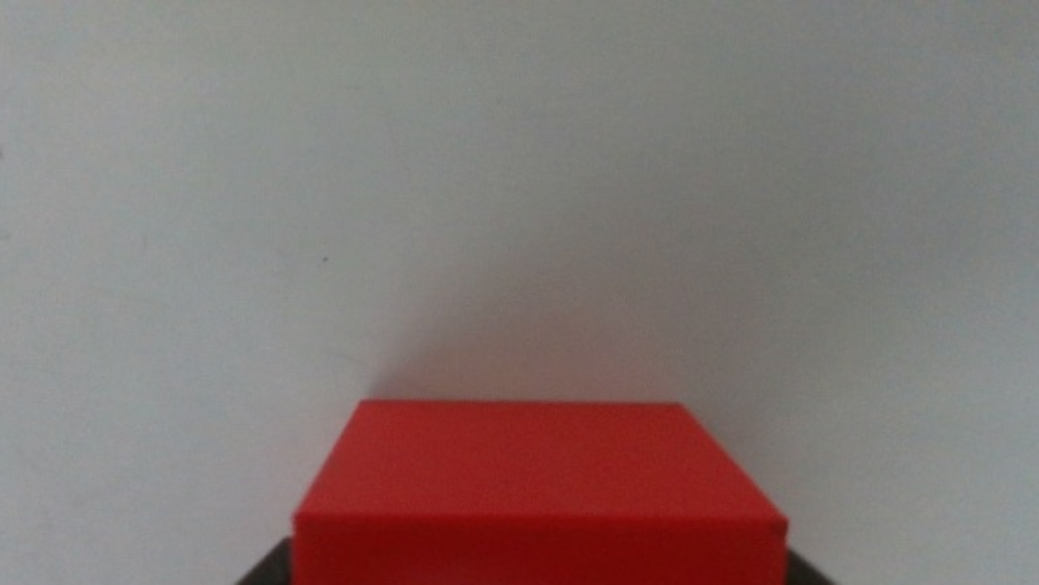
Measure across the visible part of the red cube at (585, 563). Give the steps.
Physical size ≈ 5.1 cm
Opposite edges: (293, 563), (783, 563)
Size in pixels = 783 - 293 = 490 px
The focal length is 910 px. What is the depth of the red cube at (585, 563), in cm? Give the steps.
Depth = focal length * physical size / size in pixels = 910 * 5.1 / 490 = 9.5 cm
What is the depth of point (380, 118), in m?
0.132
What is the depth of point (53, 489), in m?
0.146
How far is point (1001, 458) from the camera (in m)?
0.143
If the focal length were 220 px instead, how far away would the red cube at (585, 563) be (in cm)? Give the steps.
Depth = focal length * physical size / size in pixels = 220 * 5.1 / 490 = 2.3 cm
